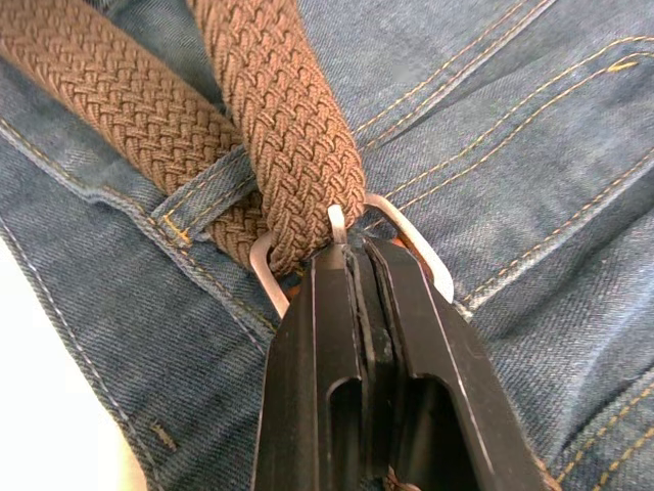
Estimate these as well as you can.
Of the point at column 376, row 94 and the point at column 261, row 291, the one farther from the camera is the point at column 376, row 94.
In the depth comparison of the point at column 281, row 212 and the point at column 90, row 192, the closer one is the point at column 281, row 212.
Looking through the camera, the point at column 352, row 256 is about 8.6 cm away.
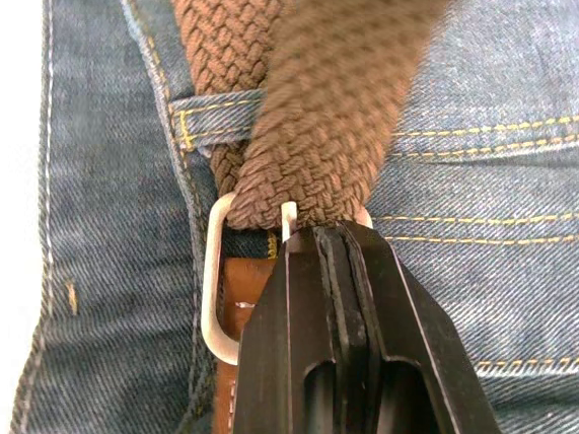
Of the point at column 571, row 352 and the point at column 126, row 52, the one farther from the camera is the point at column 126, row 52.
In the depth comparison of the point at column 3, row 191 and the point at column 224, row 369, the closer one is the point at column 224, row 369.
Looking through the camera, the silvery buckle located at column 215, row 287 is about 8.9 cm away.
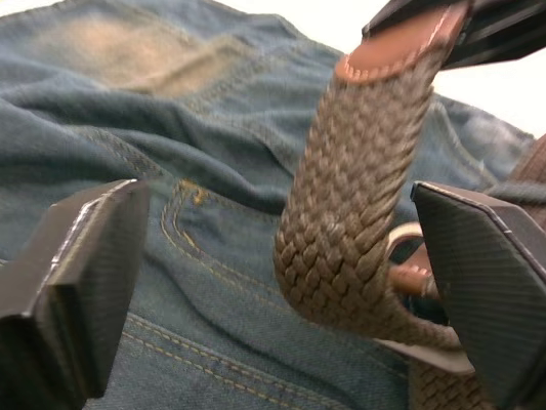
Of the braided belt located at column 357, row 193 and the point at column 39, row 388, the one farther from the camera is the braided belt located at column 357, row 193.
In the depth comparison of the point at column 459, row 178 and the point at column 496, row 317, the closer one is the point at column 496, row 317.
Looking through the camera, the point at column 337, row 350 is about 18.5 cm away.
